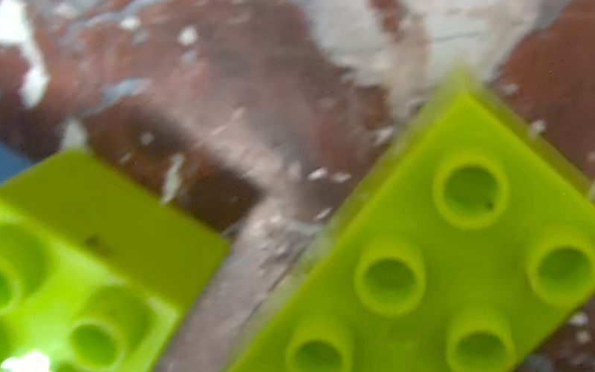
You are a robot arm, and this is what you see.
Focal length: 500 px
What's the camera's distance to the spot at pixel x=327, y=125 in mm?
~86mm.
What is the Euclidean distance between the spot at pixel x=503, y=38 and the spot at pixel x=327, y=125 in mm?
~32mm.
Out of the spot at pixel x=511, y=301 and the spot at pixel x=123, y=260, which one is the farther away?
The spot at pixel x=123, y=260.
